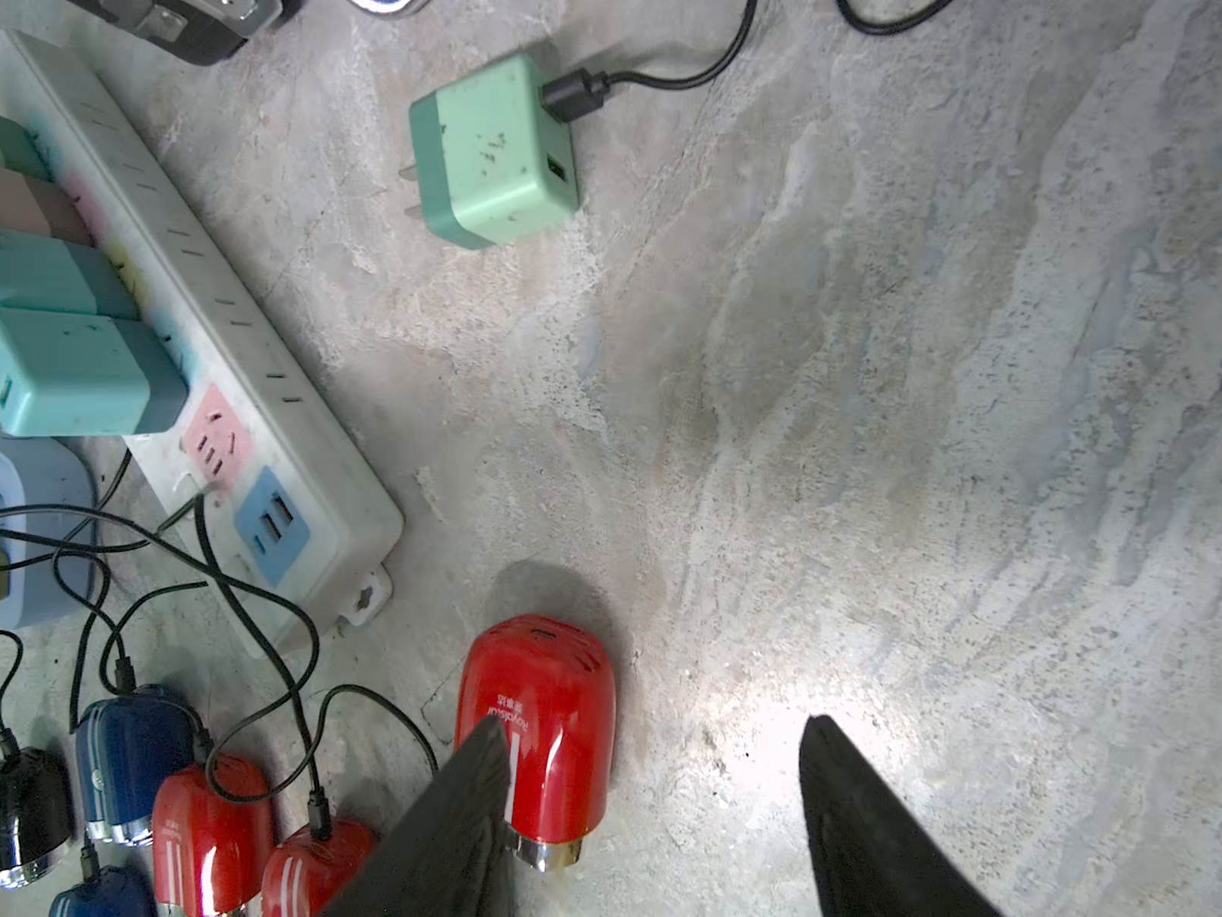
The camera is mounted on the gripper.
Query: If something is placed just left of the green adapter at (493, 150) in the picture, is it on the side of the green adapter that faces the white power strip?
Result: Yes
Query: If your gaze crosses the photo side to side and lands on the white power strip earlier than the green adapter, which edge is it heading toward, left or right?
Result: Right
